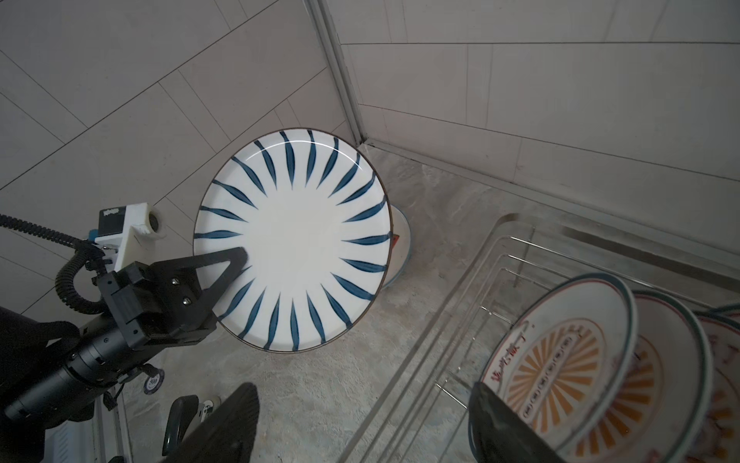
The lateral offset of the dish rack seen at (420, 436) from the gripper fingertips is 8 centimetres to the right.
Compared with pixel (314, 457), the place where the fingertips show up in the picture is higher.
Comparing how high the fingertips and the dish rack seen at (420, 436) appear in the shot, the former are higher.
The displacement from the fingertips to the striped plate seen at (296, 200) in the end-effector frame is 6 centimetres to the left, 1 centimetre up and 20 centimetres forward.
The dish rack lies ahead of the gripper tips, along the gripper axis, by 12 centimetres.
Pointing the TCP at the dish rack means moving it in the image down.
